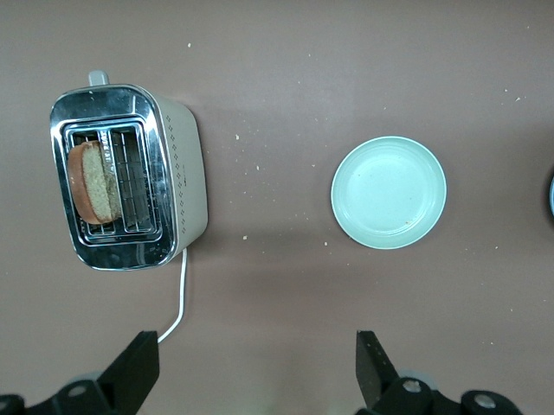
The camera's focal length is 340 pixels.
The bread is out of line with the gripper, and to fix that it must be moved in the image to the right.
Relative to the gripper, the toaster is on the left.
